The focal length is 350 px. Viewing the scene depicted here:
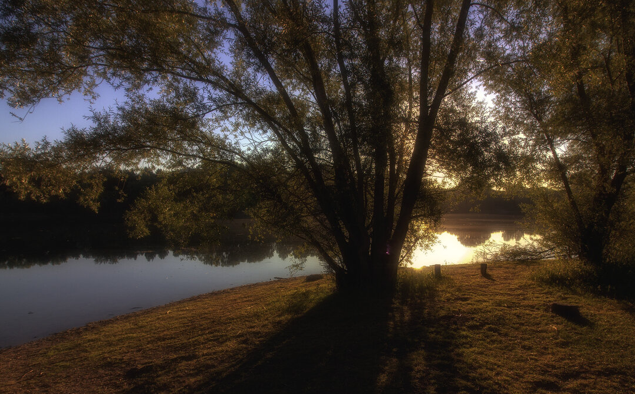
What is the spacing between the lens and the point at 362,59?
747 centimetres

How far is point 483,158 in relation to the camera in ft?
24.4

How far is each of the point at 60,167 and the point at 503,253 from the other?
42.1 feet

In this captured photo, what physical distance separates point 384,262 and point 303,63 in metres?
5.12

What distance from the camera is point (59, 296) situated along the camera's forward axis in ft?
44.3

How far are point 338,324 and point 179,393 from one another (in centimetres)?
296

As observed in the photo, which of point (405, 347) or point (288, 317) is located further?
point (288, 317)

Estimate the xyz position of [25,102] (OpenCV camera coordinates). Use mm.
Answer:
(-5997, -1941, 7296)

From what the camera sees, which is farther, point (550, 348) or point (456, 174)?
point (456, 174)

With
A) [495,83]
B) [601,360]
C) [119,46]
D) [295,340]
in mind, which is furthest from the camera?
[495,83]

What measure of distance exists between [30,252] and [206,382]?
80.7 ft

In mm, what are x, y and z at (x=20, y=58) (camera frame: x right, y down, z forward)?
(-5813, -2717, 6948)

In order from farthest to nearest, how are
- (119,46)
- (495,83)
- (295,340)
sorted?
(495,83) → (119,46) → (295,340)

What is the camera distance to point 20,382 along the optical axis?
587 cm

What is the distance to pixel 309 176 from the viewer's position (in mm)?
7781

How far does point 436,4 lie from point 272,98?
447 cm

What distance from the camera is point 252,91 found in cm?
807

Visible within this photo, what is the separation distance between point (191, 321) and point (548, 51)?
10.2 meters

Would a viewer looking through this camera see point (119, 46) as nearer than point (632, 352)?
No

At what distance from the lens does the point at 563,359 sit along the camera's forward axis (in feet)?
15.2

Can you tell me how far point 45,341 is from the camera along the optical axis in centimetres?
855

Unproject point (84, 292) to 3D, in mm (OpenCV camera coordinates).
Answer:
(-9182, 3756, 14063)

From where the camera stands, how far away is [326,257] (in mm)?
8755
